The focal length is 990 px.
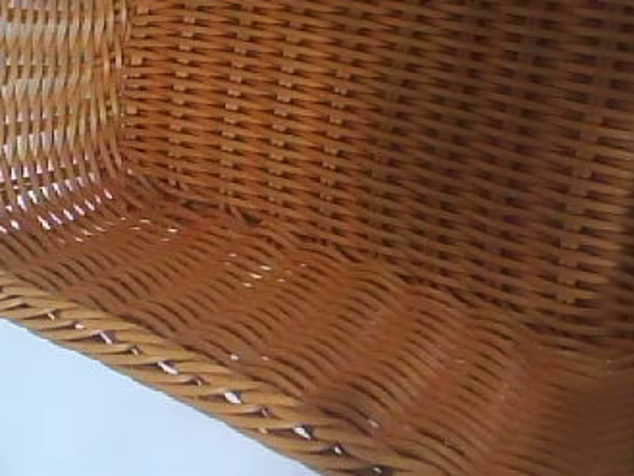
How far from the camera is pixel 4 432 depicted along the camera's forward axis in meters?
0.46

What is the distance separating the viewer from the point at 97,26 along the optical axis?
36.3cm

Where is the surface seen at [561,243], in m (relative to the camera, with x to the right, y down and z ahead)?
(0.072, 0.001, 0.294)

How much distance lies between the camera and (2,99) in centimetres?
34.1

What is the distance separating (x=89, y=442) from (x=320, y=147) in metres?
0.18

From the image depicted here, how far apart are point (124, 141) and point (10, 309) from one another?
0.303 ft

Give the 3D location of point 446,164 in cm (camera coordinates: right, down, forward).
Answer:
(4.1, -2.3, 31.2)

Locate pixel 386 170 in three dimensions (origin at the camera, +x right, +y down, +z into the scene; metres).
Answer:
(0.023, -0.022, 0.323)

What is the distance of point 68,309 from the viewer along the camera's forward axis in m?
0.30

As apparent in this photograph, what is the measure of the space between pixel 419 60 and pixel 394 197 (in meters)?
0.05

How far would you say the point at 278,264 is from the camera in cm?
32.9

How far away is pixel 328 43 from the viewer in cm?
33.0

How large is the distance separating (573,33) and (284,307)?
0.12 metres

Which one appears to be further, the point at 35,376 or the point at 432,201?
the point at 35,376

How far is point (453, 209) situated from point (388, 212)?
2.3 cm

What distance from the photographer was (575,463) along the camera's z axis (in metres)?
0.24

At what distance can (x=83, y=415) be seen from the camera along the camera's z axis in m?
0.44

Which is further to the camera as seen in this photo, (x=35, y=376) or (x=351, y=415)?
(x=35, y=376)

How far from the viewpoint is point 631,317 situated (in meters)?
0.29

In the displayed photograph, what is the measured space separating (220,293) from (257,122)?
68mm
